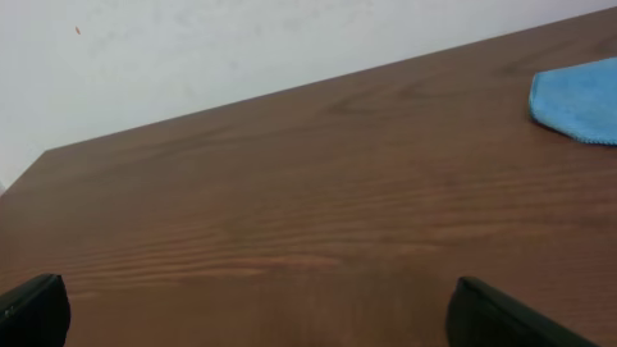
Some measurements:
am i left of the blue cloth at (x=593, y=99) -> Yes
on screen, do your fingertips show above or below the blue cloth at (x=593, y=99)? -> Below
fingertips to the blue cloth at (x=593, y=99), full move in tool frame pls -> 30.7 centimetres right; 5.0 centimetres down; 28.3 centimetres forward
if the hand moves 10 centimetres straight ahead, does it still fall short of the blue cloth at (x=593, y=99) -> Yes
